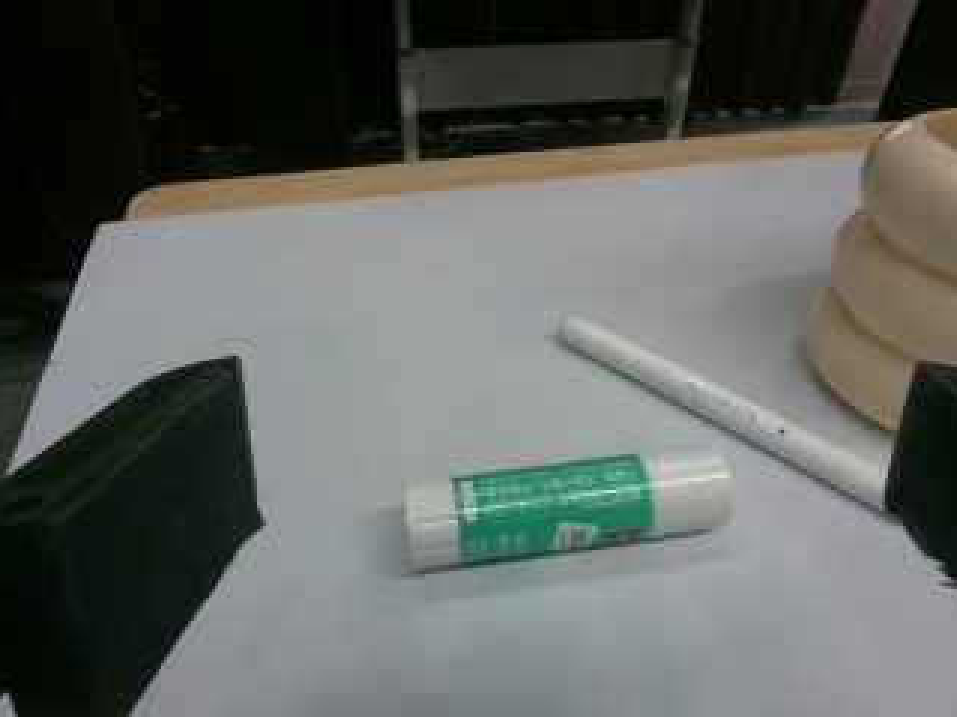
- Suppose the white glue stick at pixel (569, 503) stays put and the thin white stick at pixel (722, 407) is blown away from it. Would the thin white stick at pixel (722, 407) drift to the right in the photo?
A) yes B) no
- A
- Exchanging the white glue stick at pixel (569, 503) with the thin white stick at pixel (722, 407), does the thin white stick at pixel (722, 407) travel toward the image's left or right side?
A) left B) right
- A
